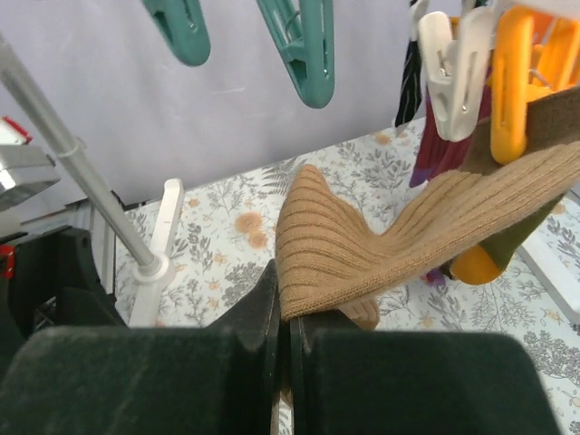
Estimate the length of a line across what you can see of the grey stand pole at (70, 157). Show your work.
Real size ≈ 2.4 cm
Endpoints: (62, 164), (82, 150)
Size in pixels = sqrt((82 - 62)^2 + (164 - 150)^2) = 24 px
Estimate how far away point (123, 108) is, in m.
0.560
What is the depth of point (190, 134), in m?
0.622
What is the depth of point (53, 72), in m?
0.496
